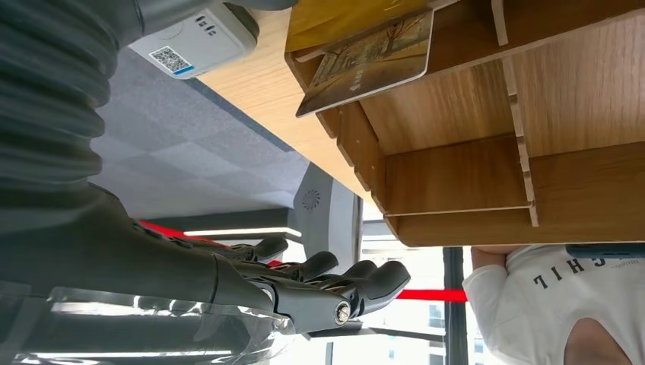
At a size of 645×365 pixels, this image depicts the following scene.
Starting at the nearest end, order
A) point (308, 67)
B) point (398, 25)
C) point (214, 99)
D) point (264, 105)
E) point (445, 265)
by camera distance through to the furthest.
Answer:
point (398, 25)
point (308, 67)
point (264, 105)
point (214, 99)
point (445, 265)

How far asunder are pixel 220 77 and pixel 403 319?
357.4 cm

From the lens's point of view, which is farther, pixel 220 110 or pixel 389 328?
pixel 389 328

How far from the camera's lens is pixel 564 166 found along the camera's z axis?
21.0 centimetres

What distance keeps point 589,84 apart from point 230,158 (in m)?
2.37

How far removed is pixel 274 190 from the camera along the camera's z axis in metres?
3.02

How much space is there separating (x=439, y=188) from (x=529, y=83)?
82 mm

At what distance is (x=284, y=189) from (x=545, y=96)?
2.81 meters

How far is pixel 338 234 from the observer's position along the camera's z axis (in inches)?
54.24

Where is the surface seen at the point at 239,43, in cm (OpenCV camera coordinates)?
(-5.4, -9.4, 21.4)

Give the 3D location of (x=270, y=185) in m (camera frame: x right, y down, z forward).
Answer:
(-0.450, -0.012, 2.879)

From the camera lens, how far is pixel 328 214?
1.34m

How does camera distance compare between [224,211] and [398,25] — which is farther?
[224,211]

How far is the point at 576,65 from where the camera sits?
173 millimetres

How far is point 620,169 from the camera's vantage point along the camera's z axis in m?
0.19

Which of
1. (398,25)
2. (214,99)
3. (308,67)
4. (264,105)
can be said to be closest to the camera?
(398,25)

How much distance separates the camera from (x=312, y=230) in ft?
4.45

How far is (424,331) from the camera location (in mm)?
3269

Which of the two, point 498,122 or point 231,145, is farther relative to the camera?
point 231,145

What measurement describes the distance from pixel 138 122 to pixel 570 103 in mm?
2249

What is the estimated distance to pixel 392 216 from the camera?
0.790 feet

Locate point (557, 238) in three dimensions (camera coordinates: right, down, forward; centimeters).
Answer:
(14.4, 3.2, 19.8)

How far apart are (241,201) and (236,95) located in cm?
323.7
